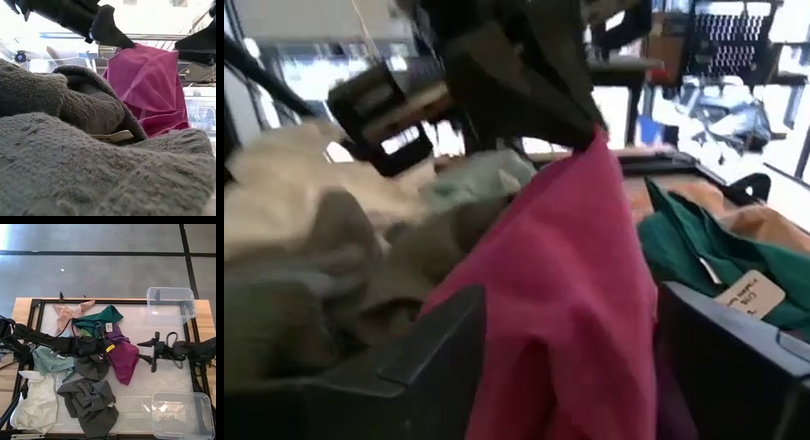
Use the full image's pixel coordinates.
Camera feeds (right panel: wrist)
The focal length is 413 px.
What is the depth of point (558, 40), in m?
0.18
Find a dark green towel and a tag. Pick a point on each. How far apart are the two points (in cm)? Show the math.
Dark green towel: pixel (795, 297), depth: about 30.7 cm
Tag: pixel (748, 297), depth: about 30.5 cm
Difference across the image: about 3.7 cm
Depth difference = 30.7 - 30.5 = 0.2 cm
Total distance = sqrt(difference across the image^2 + depth difference^2) = sqrt(3.7^2 + 0.2^2) = 3.7 cm
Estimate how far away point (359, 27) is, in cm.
278.1
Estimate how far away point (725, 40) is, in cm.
217.2
